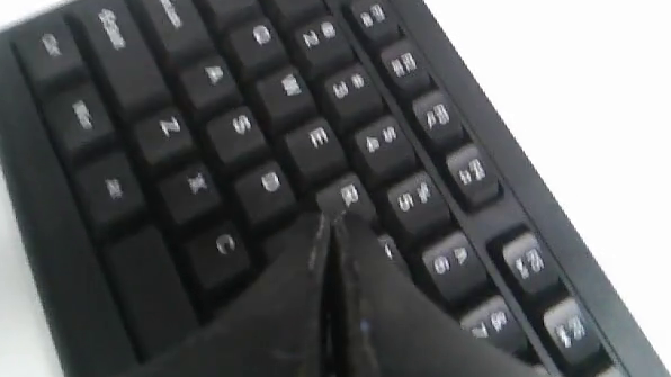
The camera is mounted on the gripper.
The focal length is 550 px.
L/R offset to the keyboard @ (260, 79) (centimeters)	left 2
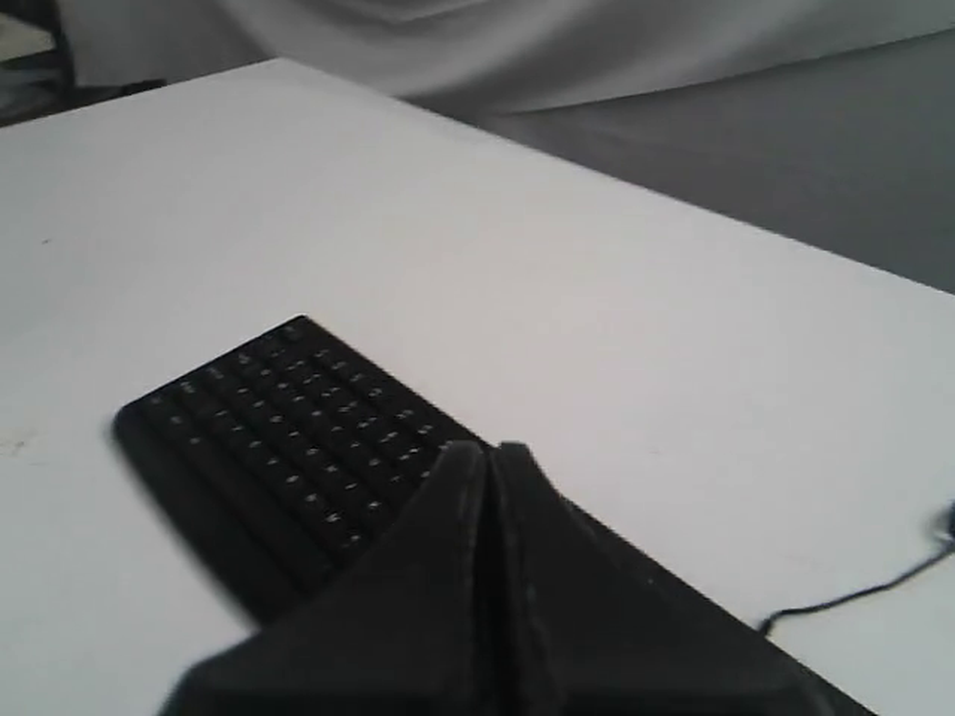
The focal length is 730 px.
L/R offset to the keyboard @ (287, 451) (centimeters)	left 11
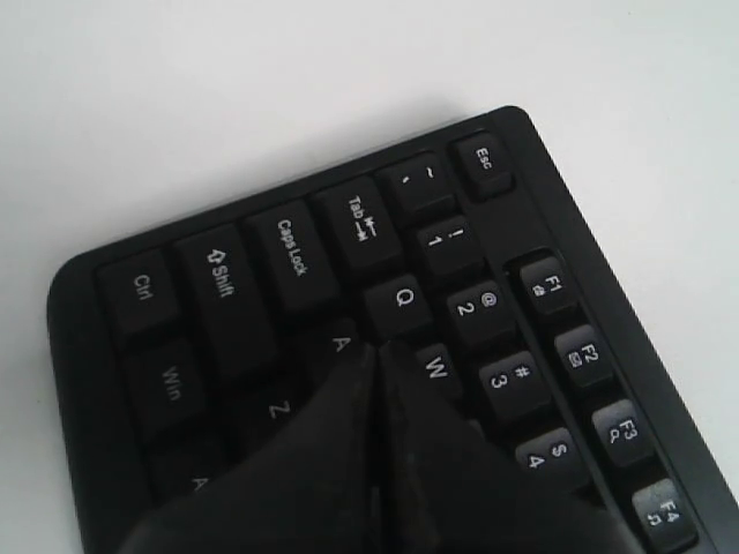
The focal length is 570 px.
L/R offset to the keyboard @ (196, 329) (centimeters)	left 4
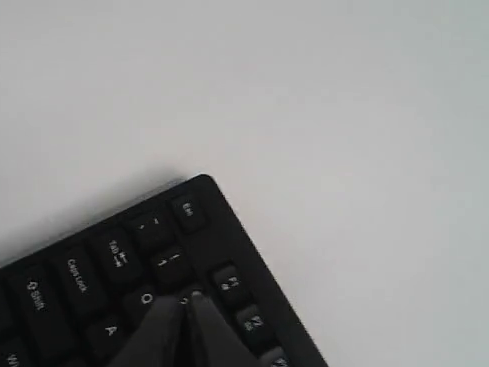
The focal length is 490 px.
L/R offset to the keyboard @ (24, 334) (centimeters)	left 6
